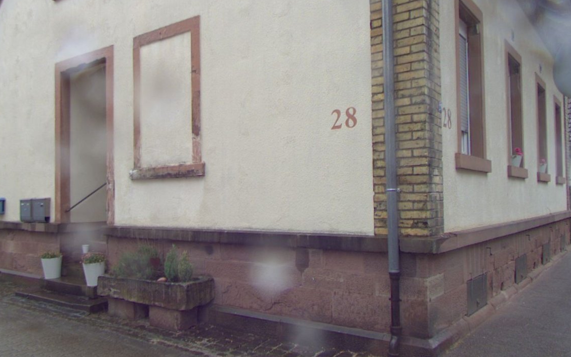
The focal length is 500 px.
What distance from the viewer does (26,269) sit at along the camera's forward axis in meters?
8.78

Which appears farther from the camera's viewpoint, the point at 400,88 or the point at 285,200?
the point at 285,200

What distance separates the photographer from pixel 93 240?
8668mm

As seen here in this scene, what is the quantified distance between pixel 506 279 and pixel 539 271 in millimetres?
2435

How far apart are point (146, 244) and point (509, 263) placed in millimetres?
5164

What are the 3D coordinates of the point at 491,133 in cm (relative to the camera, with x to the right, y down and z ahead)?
(272, -57, 728)

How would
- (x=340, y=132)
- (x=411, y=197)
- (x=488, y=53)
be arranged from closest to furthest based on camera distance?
(x=411, y=197), (x=340, y=132), (x=488, y=53)

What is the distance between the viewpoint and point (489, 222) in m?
6.91

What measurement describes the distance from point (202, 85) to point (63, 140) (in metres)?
3.37

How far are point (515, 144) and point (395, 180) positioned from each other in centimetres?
539

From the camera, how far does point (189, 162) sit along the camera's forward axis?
656 centimetres

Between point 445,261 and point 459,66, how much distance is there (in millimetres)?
2141

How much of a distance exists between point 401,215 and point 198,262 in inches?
107

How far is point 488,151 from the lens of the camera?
23.0ft

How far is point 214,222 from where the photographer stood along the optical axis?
6.37 m

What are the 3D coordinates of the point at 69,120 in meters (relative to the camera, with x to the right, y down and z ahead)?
(-3.80, -0.98, 8.41)

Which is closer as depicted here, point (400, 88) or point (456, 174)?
point (400, 88)

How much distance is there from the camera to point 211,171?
6421mm

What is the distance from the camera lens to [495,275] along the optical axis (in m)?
6.99

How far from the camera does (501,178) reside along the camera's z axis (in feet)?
24.9

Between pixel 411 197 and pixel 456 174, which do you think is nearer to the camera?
pixel 411 197

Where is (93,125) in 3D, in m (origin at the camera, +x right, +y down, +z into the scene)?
(-3.56, -0.94, 8.93)

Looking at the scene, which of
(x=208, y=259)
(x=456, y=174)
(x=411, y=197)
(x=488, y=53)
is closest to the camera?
(x=411, y=197)
